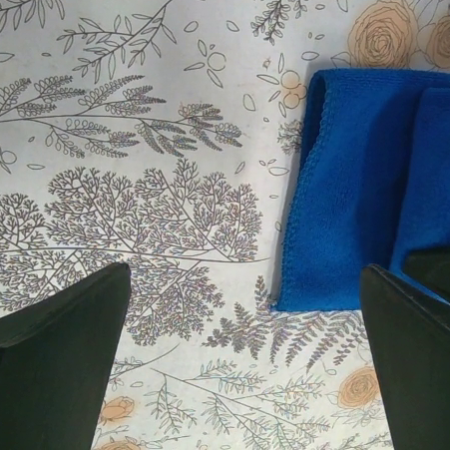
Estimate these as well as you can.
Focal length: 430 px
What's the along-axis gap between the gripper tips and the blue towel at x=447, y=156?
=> 9.2 cm.
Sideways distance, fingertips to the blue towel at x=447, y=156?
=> Right 10.8 cm.
